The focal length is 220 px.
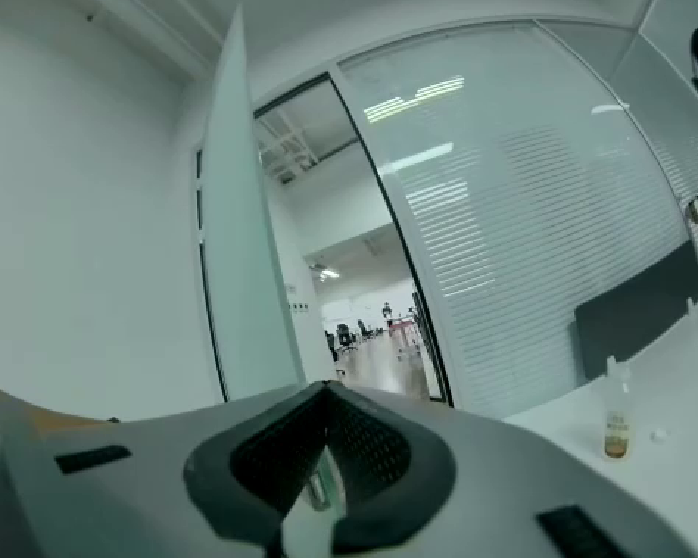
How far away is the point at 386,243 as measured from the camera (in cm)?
344.4

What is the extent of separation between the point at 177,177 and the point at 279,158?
165.9 centimetres

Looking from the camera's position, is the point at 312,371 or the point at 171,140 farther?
the point at 312,371

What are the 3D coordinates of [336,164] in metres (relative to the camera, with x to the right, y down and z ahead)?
(-0.153, -1.560, 2.794)

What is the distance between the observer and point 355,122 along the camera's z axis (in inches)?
30.64

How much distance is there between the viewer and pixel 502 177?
2.068 feet

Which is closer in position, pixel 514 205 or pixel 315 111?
pixel 514 205

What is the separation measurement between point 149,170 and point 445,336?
173.2 centimetres

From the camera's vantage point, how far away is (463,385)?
594mm

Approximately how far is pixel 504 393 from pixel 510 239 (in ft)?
1.544

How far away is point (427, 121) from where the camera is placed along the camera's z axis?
71.1 centimetres

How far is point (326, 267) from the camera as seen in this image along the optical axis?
3.602 m

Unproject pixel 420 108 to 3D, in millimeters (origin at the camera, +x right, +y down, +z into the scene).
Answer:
(291, -662, 722)

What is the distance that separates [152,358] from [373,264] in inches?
120.35

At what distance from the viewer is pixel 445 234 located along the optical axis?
2.190ft

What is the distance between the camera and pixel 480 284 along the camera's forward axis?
62.7 cm

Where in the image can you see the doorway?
(367, 311)

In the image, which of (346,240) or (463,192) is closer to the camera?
(463,192)
